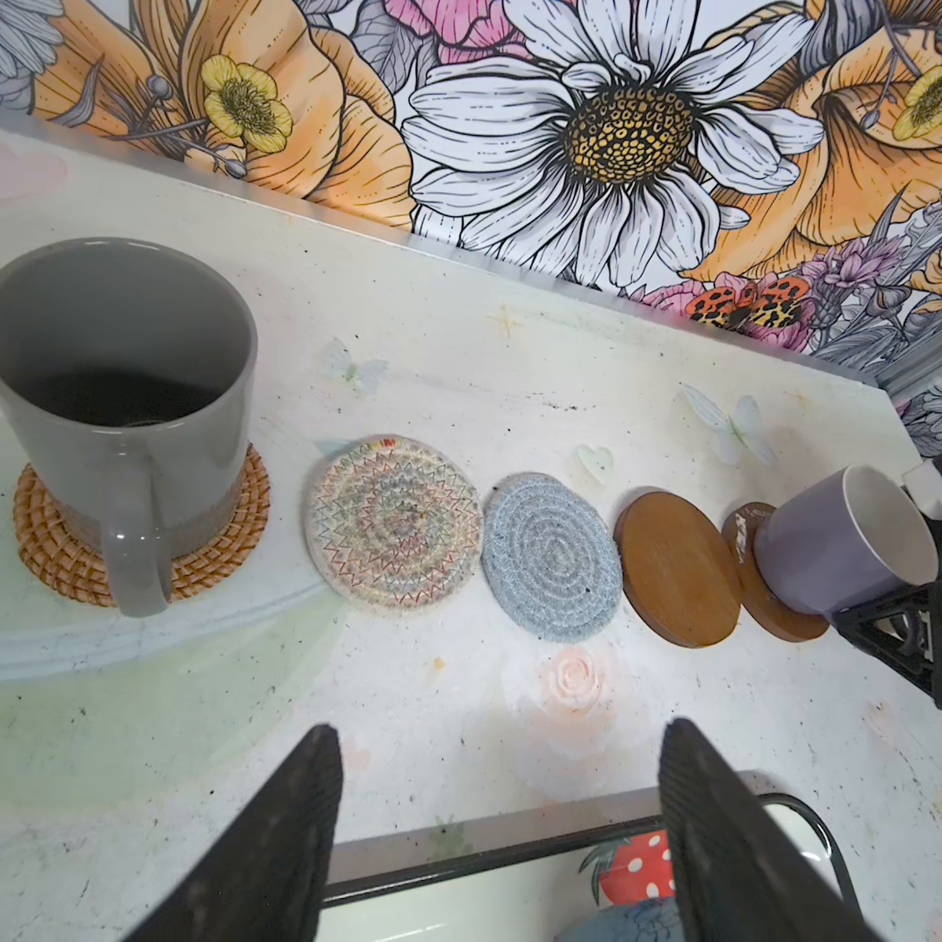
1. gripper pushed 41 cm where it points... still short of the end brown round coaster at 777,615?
No.
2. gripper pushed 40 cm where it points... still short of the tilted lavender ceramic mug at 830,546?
No.
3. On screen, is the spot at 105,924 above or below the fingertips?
Below.
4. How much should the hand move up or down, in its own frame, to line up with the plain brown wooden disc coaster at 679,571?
6.2 in down.
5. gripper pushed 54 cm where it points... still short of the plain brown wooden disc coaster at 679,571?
No.
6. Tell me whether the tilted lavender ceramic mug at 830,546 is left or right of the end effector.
Right.
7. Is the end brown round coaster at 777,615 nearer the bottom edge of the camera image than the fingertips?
No.
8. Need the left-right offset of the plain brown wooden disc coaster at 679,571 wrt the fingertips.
5.2 in to the right.
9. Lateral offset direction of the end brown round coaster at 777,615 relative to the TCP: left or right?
Right.
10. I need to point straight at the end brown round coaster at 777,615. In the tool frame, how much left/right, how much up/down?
8.5 in to the right, 8.0 in down.
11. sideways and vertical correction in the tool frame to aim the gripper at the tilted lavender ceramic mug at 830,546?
9.1 in to the right, 5.2 in down.
